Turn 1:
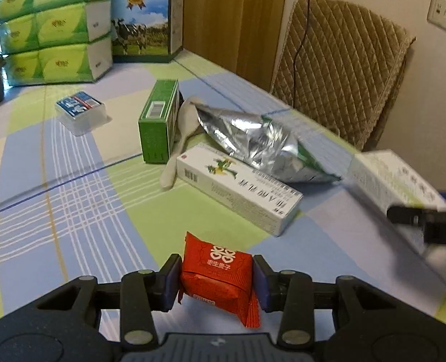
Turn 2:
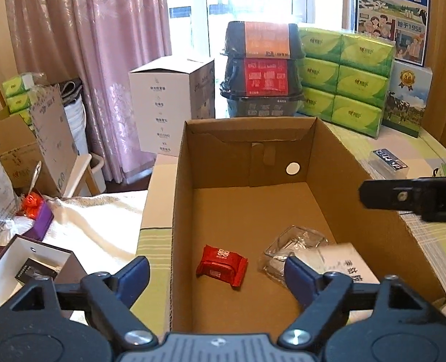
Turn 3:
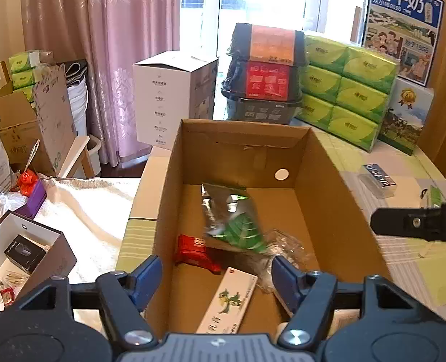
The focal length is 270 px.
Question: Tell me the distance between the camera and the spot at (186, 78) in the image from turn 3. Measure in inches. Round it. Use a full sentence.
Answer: The spot at (186, 78) in the image from turn 3 lies at roughly 18 inches from the camera.

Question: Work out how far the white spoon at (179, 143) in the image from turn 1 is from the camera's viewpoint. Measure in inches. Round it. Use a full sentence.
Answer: Relative to the camera, the white spoon at (179, 143) in the image from turn 1 sits at a depth of 12 inches.

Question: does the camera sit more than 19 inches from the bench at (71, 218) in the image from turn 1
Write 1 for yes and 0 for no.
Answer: 0

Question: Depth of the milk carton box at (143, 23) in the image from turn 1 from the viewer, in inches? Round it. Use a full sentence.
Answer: Seen from the camera, the milk carton box at (143, 23) in the image from turn 1 lies at a depth of 19 inches.

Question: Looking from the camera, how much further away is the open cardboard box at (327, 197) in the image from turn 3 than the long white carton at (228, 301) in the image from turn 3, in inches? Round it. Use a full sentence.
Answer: Taking the long white carton at (228, 301) in the image from turn 3 as the reference, the open cardboard box at (327, 197) in the image from turn 3 is farther away by 3 inches.

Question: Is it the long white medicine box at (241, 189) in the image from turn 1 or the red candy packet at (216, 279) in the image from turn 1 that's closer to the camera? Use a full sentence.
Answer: Looking at the long white medicine box at (241, 189) in the image from turn 1 and the red candy packet at (216, 279) in the image from turn 1, what sits nearer the lens is the red candy packet.

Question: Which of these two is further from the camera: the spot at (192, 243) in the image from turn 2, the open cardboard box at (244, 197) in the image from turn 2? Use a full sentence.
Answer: Between the spot at (192, 243) in the image from turn 2 and the open cardboard box at (244, 197) in the image from turn 2, the object deeper in the scene is the open cardboard box at (244, 197) in the image from turn 2.

